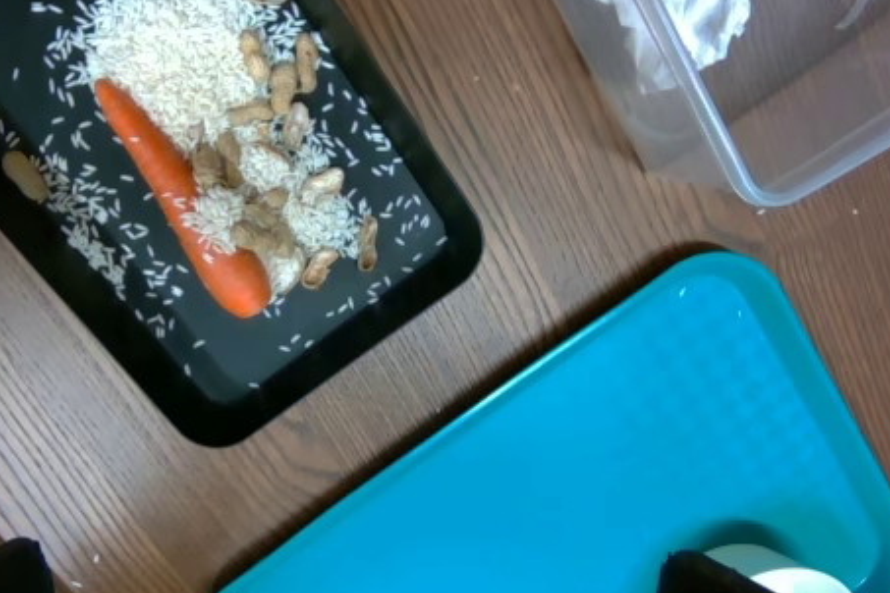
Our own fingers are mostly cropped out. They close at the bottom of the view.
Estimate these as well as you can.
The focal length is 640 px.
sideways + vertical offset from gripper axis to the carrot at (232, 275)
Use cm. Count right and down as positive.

(-6.2, +3.7)

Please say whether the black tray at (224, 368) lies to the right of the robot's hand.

nope

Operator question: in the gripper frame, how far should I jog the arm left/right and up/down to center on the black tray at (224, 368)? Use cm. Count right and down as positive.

(-7.4, +9.7)

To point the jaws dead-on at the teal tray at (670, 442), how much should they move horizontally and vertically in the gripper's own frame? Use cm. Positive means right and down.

(+19.8, +15.6)

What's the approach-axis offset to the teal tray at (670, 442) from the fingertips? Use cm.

26.2

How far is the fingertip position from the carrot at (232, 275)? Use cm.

24.7

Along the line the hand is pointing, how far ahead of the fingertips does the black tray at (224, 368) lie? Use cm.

25.0

